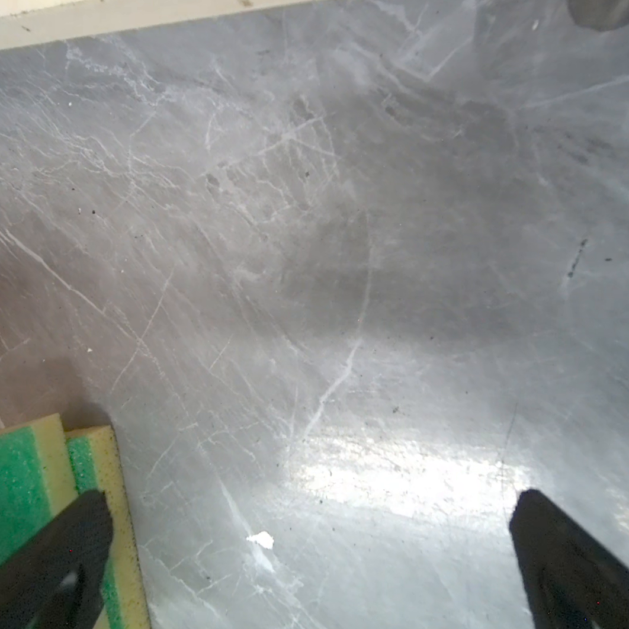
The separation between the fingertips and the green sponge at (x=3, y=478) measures 0.171 meters.
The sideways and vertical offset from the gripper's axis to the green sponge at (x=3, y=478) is 0.142 meters left and 0.070 meters down.
